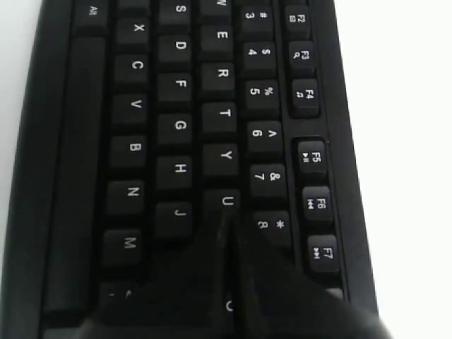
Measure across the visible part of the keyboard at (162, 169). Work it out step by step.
Physical span ≈ 14.3 cm
Edges: (15, 169), (356, 169)
Span in the image = 356 − 15 = 341 px
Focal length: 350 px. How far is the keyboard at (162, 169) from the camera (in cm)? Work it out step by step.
Distance from the camera = focal length × physical span ÷ span in the image = 350 × 14.3 ÷ 341 = 14.7 cm
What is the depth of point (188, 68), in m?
0.16
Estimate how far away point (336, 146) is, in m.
0.15
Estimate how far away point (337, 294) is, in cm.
13.1
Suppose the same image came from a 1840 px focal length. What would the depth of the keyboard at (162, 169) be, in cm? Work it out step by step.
Distance from the camera = focal length × physical span ÷ span in the image = 1840 × 14.3 ÷ 341 = 77.2 cm
